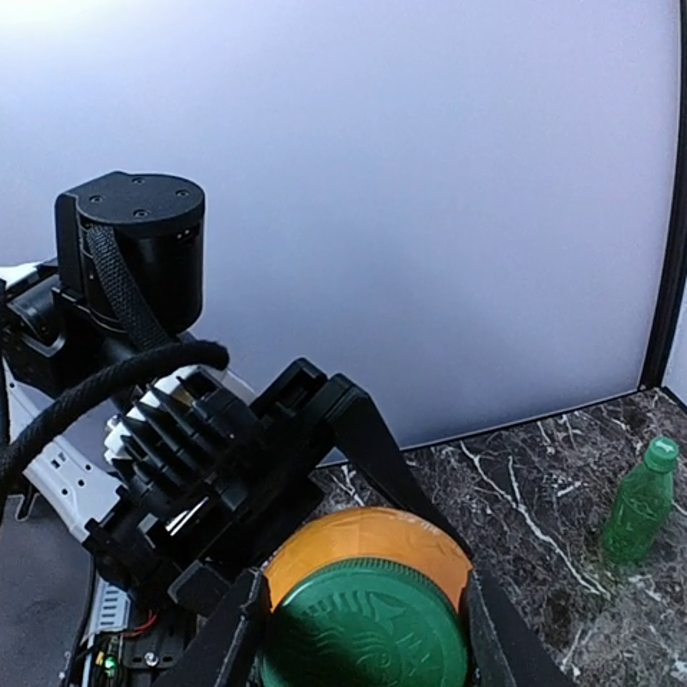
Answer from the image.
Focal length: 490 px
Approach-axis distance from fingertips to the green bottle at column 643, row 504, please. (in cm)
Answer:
23.4 centimeters
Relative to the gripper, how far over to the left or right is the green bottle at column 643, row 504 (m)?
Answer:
Right 0.264 meters
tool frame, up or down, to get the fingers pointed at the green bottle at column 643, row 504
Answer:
Down
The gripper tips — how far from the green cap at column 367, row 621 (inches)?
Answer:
0.5 inches
